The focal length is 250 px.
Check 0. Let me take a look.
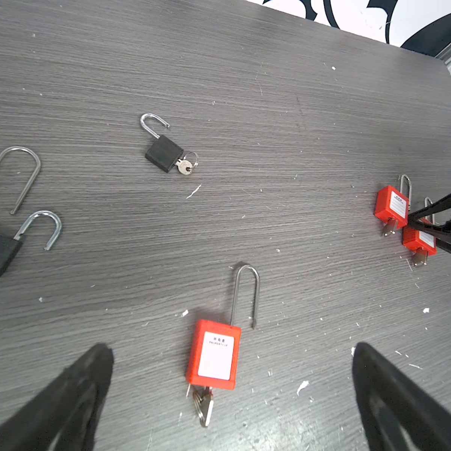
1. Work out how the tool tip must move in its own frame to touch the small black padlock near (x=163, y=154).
Left 65 millimetres, up 22 millimetres, forward 205 millimetres
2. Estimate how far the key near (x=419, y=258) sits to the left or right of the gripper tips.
Right 273 millimetres
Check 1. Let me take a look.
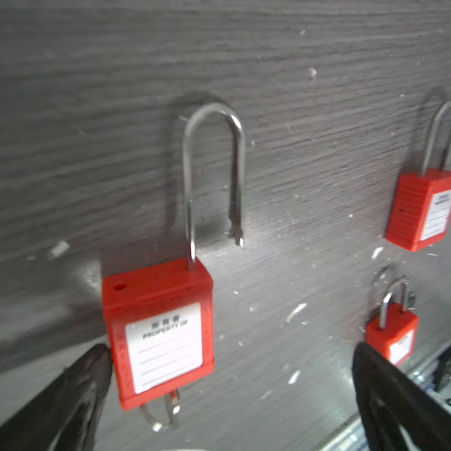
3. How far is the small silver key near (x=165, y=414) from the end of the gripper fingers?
74 millimetres
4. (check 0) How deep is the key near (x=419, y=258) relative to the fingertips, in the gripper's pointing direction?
228 millimetres
